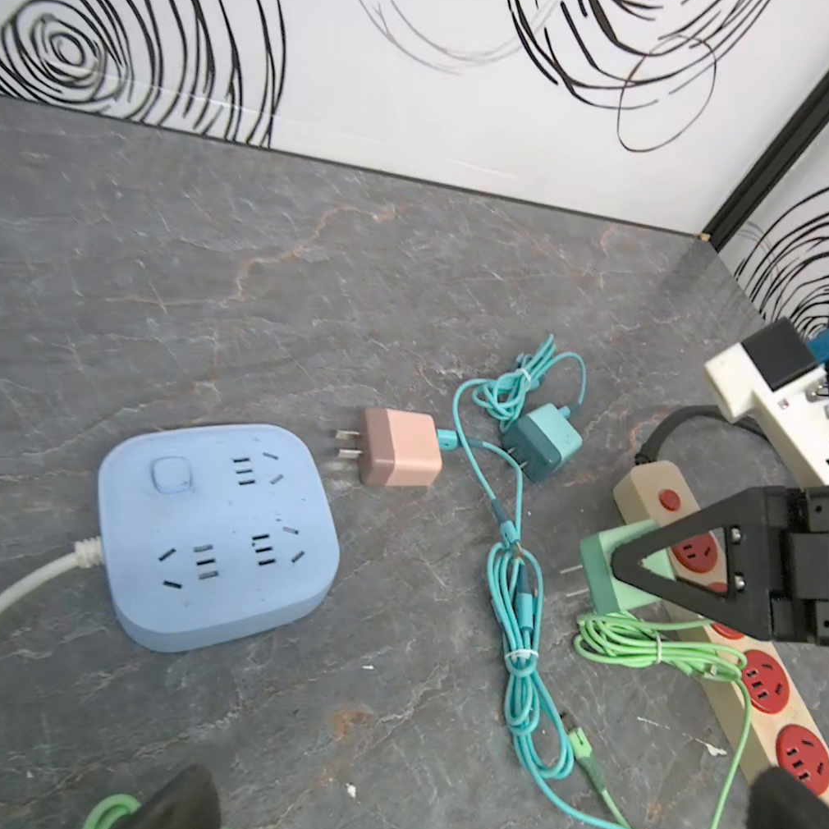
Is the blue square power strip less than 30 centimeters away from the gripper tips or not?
yes
